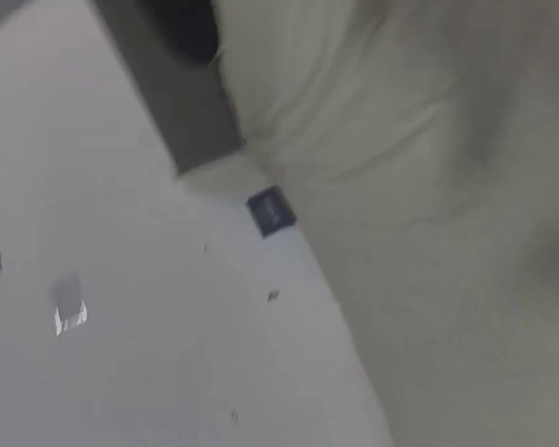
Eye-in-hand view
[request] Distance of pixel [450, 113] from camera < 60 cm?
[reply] yes
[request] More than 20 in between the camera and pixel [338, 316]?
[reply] yes
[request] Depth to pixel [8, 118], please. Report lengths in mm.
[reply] approx. 1814 mm
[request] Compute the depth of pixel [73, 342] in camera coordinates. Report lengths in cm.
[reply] approx. 120.7 cm
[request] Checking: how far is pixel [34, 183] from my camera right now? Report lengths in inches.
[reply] approx. 62.2 in
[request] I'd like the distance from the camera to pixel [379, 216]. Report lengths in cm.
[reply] approx. 61.4 cm
